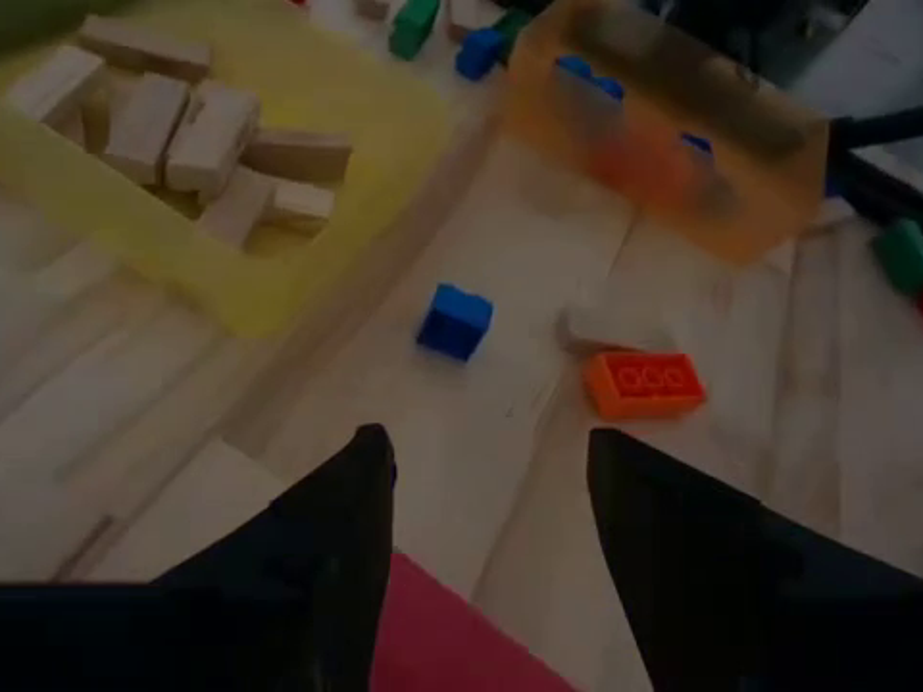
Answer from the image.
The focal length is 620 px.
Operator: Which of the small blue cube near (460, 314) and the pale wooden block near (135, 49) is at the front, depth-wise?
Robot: The small blue cube
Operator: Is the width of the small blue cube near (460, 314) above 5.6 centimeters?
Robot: No
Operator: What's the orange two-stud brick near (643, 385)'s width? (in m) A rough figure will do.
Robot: Approx. 0.04 meters
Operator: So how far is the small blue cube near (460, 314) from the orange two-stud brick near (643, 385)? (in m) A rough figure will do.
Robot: Approx. 0.11 meters
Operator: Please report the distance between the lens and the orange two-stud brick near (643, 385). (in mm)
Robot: Approx. 352 millimeters
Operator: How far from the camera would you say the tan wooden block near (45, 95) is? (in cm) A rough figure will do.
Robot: Approx. 32 centimeters
